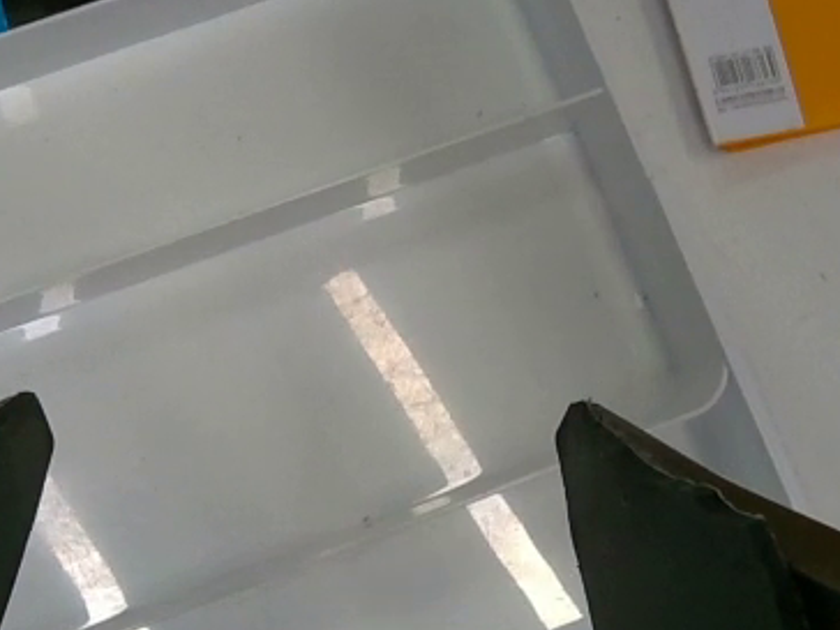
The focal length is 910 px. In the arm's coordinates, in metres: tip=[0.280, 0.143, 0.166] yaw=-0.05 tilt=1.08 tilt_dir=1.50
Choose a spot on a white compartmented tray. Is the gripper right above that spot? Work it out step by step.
White compartmented tray: pixel (301, 218)
Spot straight below the gripper: (303, 458)
Error right in the image ≈ -0.002 m
Error up in the image ≈ 0.078 m
Image right, in the arm's axes = (cos(yaw), sin(yaw)) = (cos(-0.05), sin(-0.05)) = (0.999, -0.050)
Image up, in the arm's axes = (-sin(yaw), cos(yaw)) = (0.050, 0.999)
Move = error right * image right + error up * image up = -0.002 * (0.999, -0.050) + 0.078 * (0.050, 0.999) = (0.002, 0.078) m
New position = tip + move = (0.280, 0.143) + (0.002, 0.078) = (0.282, 0.221) m
Distance to move = sqrt(0.002^2 + 0.078^2) = 0.078 m
Lined up (within 0.02 m)? 0.078 >= 0.02, so no
